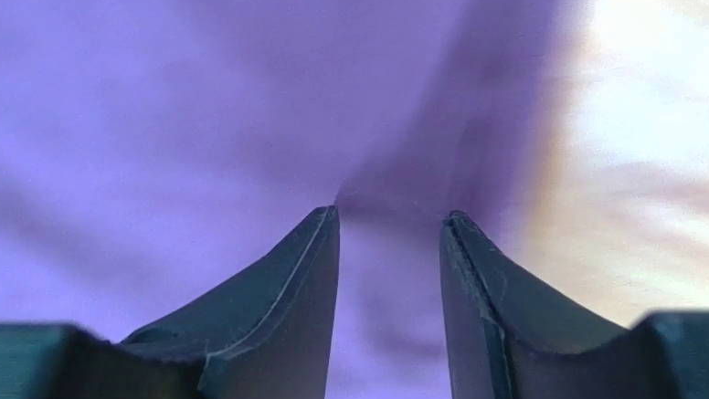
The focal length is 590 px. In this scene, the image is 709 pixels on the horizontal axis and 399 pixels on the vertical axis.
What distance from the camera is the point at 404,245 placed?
16.1cm

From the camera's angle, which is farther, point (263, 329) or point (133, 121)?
point (133, 121)

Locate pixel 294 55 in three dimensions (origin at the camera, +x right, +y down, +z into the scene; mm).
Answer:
(-15, -37, 149)

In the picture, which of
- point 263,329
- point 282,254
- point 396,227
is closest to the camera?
point 263,329

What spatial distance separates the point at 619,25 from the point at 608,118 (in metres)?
0.022

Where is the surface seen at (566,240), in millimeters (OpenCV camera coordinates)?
(54, 11, 149)

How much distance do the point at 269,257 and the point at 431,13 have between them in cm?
6.9

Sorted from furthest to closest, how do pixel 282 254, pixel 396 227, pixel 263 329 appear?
pixel 396 227 → pixel 282 254 → pixel 263 329

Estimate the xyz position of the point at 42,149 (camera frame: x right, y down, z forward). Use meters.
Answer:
(-0.093, -0.015, 0.180)

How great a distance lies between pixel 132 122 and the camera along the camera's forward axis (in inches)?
6.64

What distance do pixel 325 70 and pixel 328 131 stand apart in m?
0.016

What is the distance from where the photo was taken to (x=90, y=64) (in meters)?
0.165

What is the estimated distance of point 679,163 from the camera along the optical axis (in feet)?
0.442

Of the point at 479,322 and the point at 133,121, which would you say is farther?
the point at 133,121

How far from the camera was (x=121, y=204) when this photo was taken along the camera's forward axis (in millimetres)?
181

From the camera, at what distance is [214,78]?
0.515ft

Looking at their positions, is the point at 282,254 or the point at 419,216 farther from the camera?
the point at 419,216

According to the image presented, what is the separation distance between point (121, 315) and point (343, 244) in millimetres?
82

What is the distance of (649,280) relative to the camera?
0.148m

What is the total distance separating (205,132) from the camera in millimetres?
164

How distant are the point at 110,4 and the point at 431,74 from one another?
0.288 feet

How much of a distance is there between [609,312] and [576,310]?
81 mm

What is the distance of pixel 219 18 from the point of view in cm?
15.0
